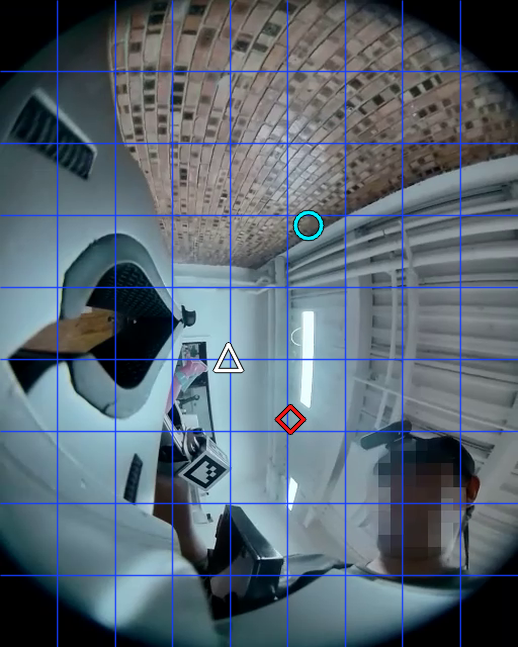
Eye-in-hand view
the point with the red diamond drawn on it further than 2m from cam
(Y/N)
Y.
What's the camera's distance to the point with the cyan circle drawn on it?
1.39m.
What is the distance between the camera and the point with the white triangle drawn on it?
2.89m.
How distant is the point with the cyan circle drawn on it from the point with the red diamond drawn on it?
3.37m.
